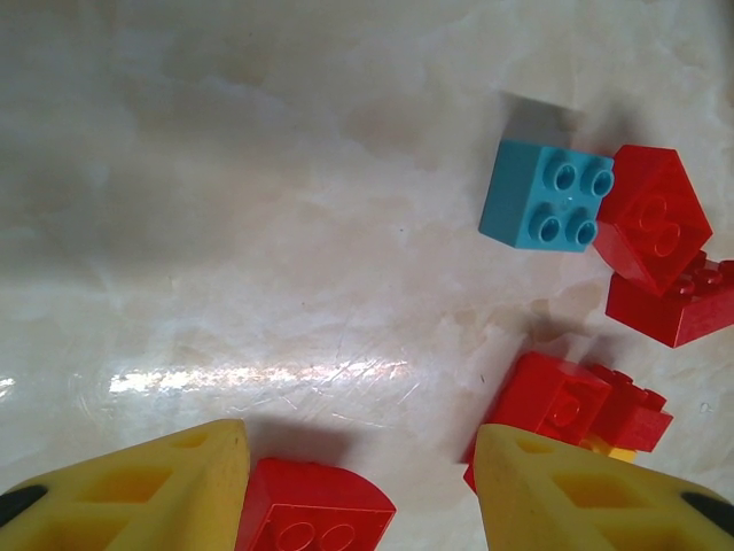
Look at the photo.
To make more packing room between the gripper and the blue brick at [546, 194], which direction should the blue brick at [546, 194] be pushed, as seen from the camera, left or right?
right
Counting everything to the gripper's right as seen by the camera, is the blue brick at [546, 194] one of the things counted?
yes
